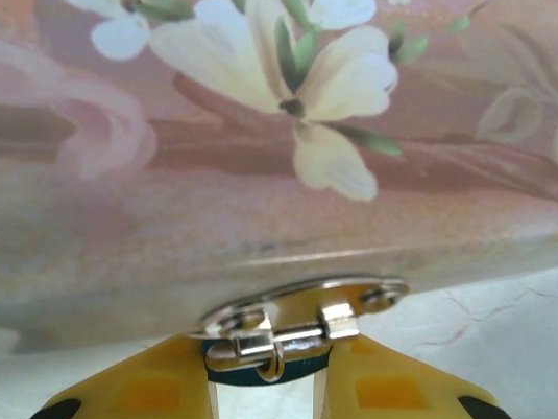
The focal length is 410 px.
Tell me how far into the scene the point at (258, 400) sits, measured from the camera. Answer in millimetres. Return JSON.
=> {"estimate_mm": 151}
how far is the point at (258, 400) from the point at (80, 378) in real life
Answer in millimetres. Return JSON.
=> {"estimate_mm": 62}
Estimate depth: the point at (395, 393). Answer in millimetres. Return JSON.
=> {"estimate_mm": 73}
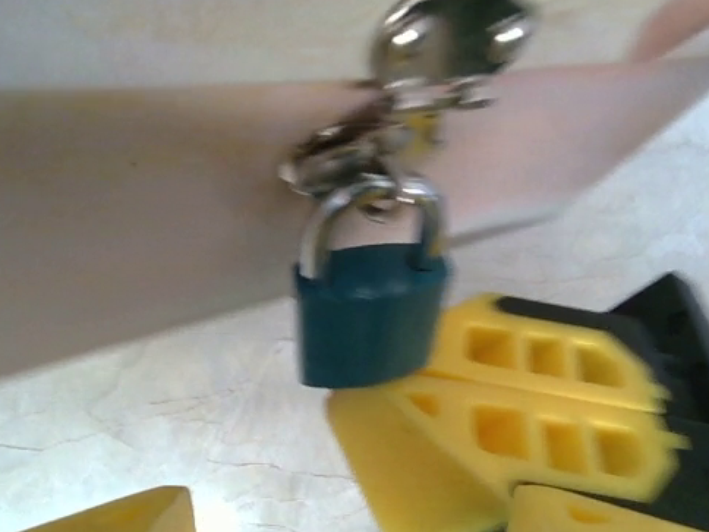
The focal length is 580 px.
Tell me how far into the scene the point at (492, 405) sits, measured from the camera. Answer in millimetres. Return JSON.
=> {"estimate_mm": 107}
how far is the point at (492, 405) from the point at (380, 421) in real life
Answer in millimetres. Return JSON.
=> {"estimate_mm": 21}
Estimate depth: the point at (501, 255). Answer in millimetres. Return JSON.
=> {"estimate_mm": 307}
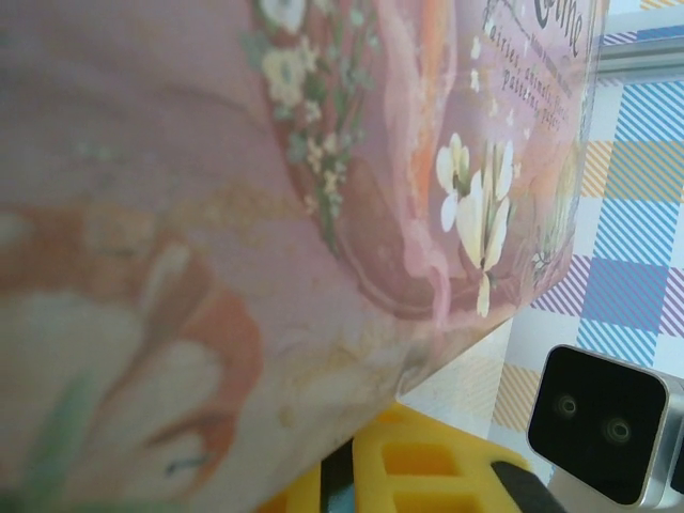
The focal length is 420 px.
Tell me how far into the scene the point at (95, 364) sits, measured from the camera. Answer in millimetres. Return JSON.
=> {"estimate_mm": 36}
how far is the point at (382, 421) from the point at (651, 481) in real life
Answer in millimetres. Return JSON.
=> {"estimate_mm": 102}
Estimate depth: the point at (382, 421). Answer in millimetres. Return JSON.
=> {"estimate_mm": 76}
